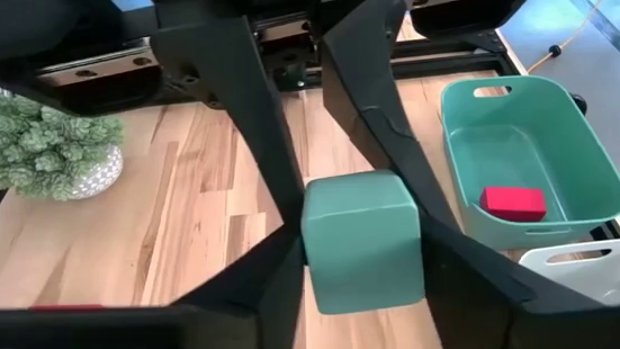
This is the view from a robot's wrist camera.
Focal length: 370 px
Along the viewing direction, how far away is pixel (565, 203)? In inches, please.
About 15.8 in
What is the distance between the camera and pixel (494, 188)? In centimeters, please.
About 39.1 cm
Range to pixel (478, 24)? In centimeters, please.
About 14.4 cm
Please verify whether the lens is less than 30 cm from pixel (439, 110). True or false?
False
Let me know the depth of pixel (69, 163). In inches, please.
About 16.5 in
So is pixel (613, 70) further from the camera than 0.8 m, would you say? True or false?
True
